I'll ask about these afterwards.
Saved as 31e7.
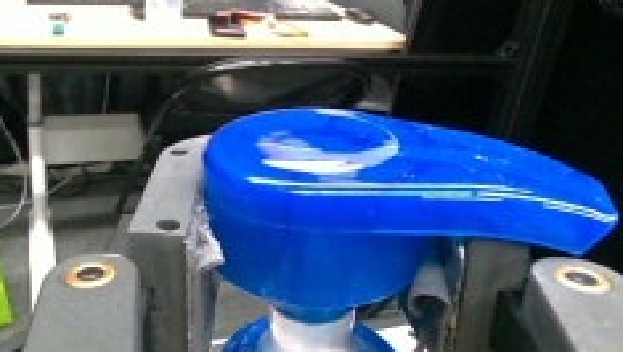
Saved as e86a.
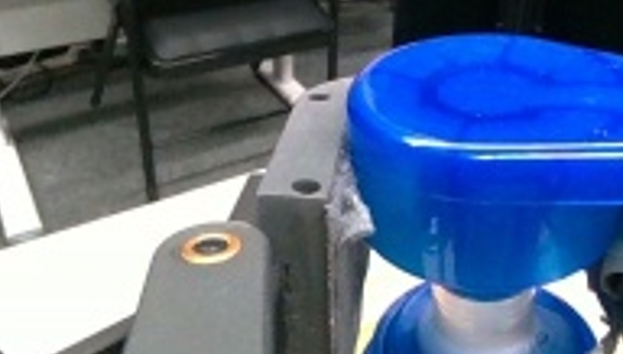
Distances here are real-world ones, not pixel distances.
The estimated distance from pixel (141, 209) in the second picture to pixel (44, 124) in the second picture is 136.8 centimetres.
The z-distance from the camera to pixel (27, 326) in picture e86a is 49.6 centimetres.
